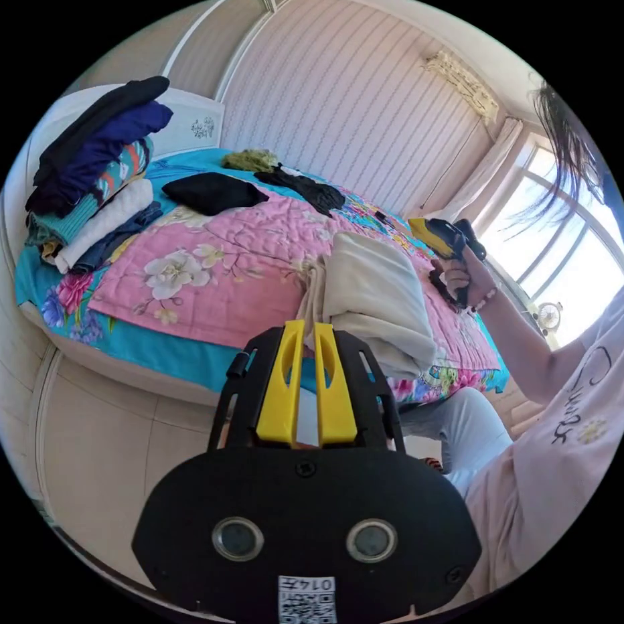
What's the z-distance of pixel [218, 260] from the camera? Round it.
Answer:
41 cm.
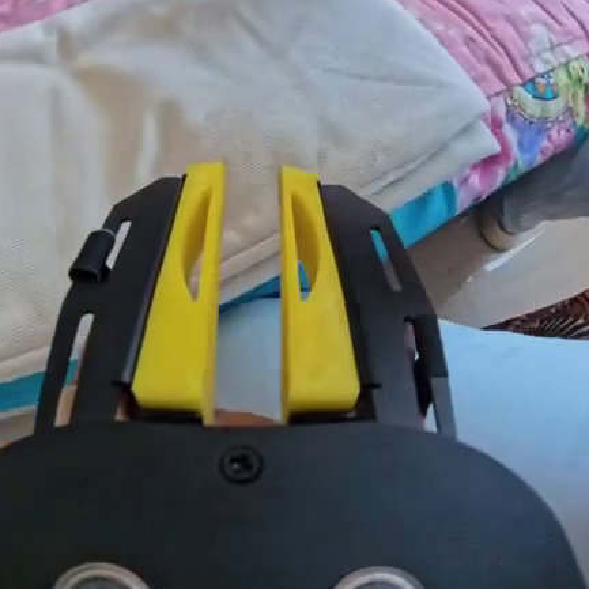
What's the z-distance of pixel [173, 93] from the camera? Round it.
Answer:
25 cm.
